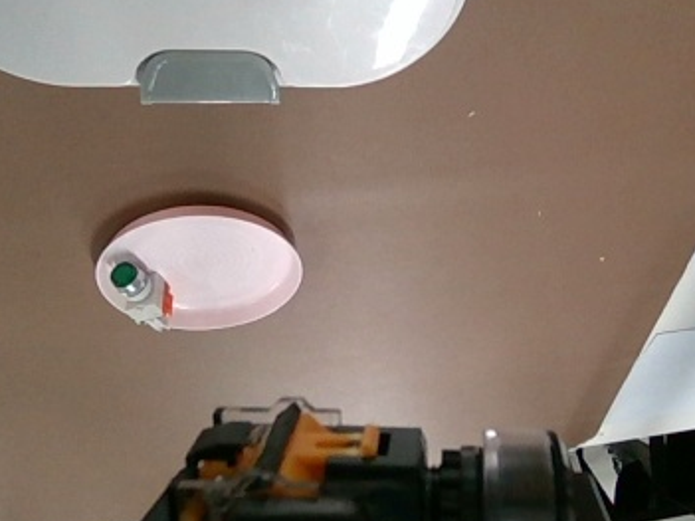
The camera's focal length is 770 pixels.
Question: How far from the camera would you say the spot at pixel (529, 183) is? Answer in a sentence.
Answer: The camera sees the spot at pixel (529, 183) at a depth of 27.6 inches.

Question: What distance separates the spot at pixel (680, 327) from the camera? Answer in a sentence.
Answer: In this image, the depth of the spot at pixel (680, 327) is roughly 39.5 inches.

Question: Need depth of the spot at pixel (385, 205) from the camera. Answer in a sentence.
Answer: In camera coordinates, the spot at pixel (385, 205) has a depth of 27.6 inches.

Question: Can you tell how much farther the camera is from the spot at pixel (575, 411) than from the spot at pixel (517, 94)? Answer in a sentence.
Answer: The camera's distance to the spot at pixel (575, 411) is greater than its distance to the spot at pixel (517, 94) by 22.5 inches.

Question: what is distance of the spot at pixel (56, 175) to the camera
Answer in a sentence.
Answer: The distance between the lens and the spot at pixel (56, 175) is 24.6 inches.

Question: how about the spot at pixel (654, 373), is it farther than 20 inches from the camera
Answer: Yes

Question: how far away is the spot at pixel (385, 205) from the spot at pixel (517, 94)
Answer in a sentence.
Answer: The direct distance between the spot at pixel (517, 94) and the spot at pixel (385, 205) works out to 6.4 inches.

